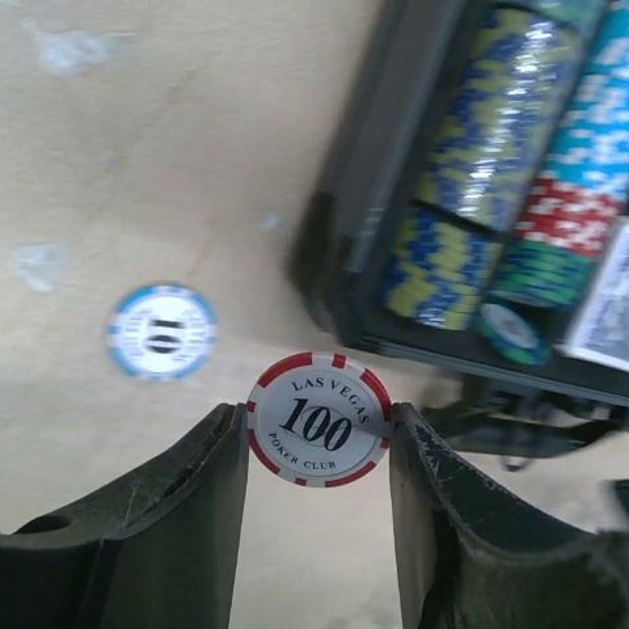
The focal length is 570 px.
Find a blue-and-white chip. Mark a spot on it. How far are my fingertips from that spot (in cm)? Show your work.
Where the fingertips would meet: pixel (319, 415), depth ≈ 14.8 cm
Blue-and-white chip: pixel (165, 321), depth ≈ 21.6 cm
Forward = object depth - fingertip depth = 21.6 - 14.8 = 6.8 cm
Right of the fingertips ≈ -6.3 cm
Down from the fingertips ≈ -2.4 cm
Total distance = √(forward² + right² + down²) = √(6.8² + (-6.3)² + (-2.4)²) = 9.6 cm
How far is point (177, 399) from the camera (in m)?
0.23
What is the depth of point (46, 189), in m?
0.18
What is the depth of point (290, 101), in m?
0.21
